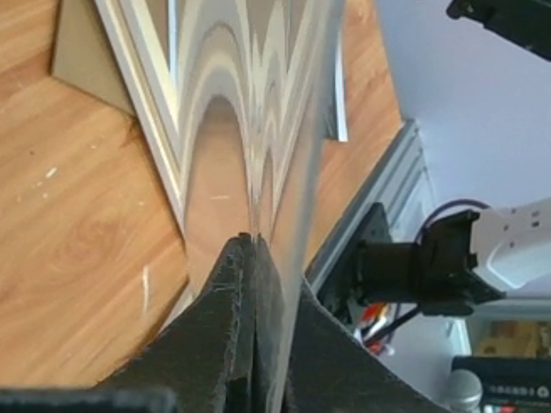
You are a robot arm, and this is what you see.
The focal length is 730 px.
How much further away from here is the surface at x=59, y=17 than the surface at x=285, y=368, in cm? -> 32.1 cm.
Is the surface at x=149, y=24 further back in the scene than the surface at x=536, y=73? -> Nope.
200 cm: is the surface at x=396, y=117 farther than that from the camera? -> Nope.
At what distance from the camera does the surface at x=174, y=336 appear, in cm? -> 9.2 cm.
i need the depth for the surface at x=12, y=2
[cm] -> 37.6 cm.
